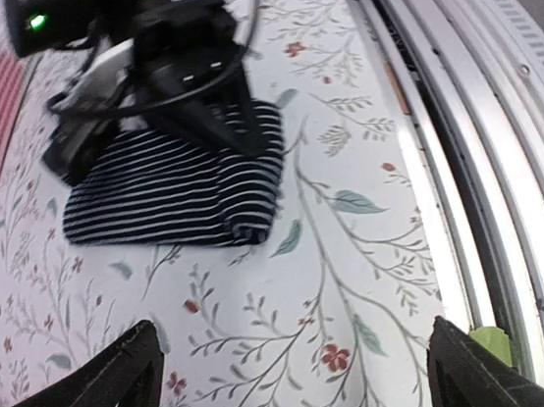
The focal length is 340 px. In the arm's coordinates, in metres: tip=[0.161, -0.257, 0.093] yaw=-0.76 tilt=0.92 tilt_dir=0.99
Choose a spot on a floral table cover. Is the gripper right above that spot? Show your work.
Floral table cover: pixel (310, 321)
Where the gripper would land: (331, 334)
Gap right in the picture ≈ -0.012 m
Gap up in the picture ≈ 0.008 m
Picture right, in the arm's axes = (cos(yaw), sin(yaw)) = (cos(-0.76), sin(-0.76)) = (0.725, -0.689)
Picture up, in the arm's axes = (-sin(yaw), cos(yaw)) = (0.689, 0.725)
Move = gap right · picture right + gap up · picture up = -0.012 · (0.725, -0.689) + 0.008 · (0.689, 0.725) = (-0.003, 0.014) m
Goal = tip + move = (0.161, -0.257) + (-0.003, 0.014) = (0.158, -0.243) m
Length of the move = √((-0.003)² + 0.014²) = 0.014 m
Lined up (within 0.02 m)? 0.014 < 0.02, so yes
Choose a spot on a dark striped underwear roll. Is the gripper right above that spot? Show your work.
Dark striped underwear roll: pixel (157, 188)
Where the gripper would land: (331, 334)
Gap right in the picture ≈ -0.120 m
Gap up in the picture ≈ 0.096 m
Picture right, in the arm's axes = (cos(yaw), sin(yaw)) = (cos(-0.76), sin(-0.76)) = (0.725, -0.689)
Picture up, in the arm's axes = (-sin(yaw), cos(yaw)) = (0.689, 0.725)
Move = gap right · picture right + gap up · picture up = -0.120 · (0.725, -0.689) + 0.096 · (0.689, 0.725) = (-0.021, 0.152) m
Goal = tip + move = (0.161, -0.257) + (-0.021, 0.152) = (0.140, -0.105) m
Length of the move = √((-0.021)² + 0.152²) = 0.153 m
Lined up (within 0.02 m)? 0.153 ≥ 0.02, so no
